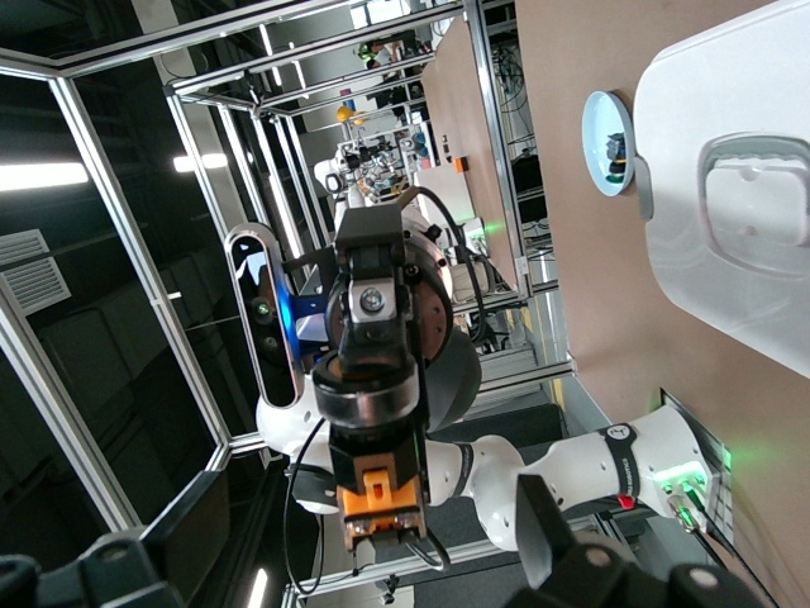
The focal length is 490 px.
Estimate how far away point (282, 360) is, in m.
0.31
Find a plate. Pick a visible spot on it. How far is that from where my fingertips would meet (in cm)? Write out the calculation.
Where the fingertips would meet: pixel (375, 484), depth: about 16.4 cm
Plate: pixel (605, 117), depth: about 84.3 cm
Ahead = object depth - fingertip depth = 84.3 - 16.4 = 67.9 cm
Right of the fingertips: about 35.3 cm
Down from the fingertips: about -38.7 cm
Distance = sqrt(ahead^2 + right^2 + down^2) = sqrt(67.9^2 + 35.3^2 + (-38.7)^2) = 85.8 cm
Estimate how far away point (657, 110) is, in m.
0.42
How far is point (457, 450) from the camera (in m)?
0.87
